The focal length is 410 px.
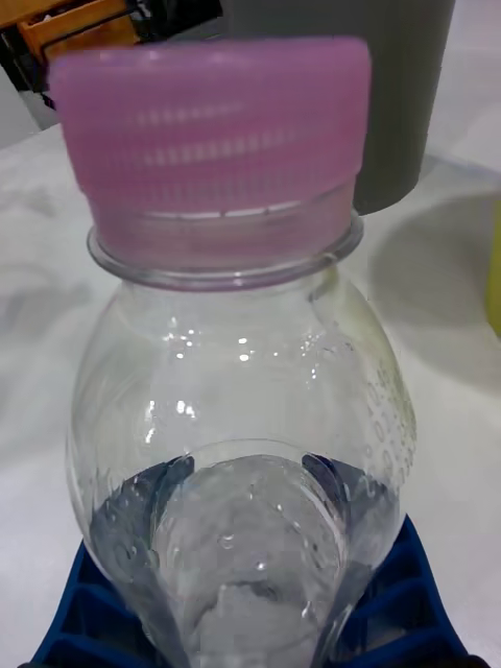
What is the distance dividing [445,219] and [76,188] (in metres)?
0.512

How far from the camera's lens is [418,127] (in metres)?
0.372

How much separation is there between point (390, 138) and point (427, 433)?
0.257 metres

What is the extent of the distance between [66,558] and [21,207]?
1.747 ft

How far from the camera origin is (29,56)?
1.096 m

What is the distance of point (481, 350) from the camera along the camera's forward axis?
0.291m

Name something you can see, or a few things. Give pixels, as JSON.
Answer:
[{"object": "bottle", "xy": [240, 397]}]

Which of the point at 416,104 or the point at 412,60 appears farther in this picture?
the point at 416,104

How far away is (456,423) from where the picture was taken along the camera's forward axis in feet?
0.861

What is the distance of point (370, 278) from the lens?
361 millimetres

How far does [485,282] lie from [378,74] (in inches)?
7.18

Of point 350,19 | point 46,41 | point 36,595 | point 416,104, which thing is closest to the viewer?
point 36,595

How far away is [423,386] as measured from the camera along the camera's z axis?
0.932ft

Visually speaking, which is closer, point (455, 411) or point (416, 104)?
point (455, 411)

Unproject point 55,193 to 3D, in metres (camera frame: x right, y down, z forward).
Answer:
(-0.287, -0.217, 0.614)

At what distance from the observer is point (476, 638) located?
195mm

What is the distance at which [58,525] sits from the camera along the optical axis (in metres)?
0.277

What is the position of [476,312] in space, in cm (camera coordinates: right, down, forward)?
(17.7, -1.9, 31.2)
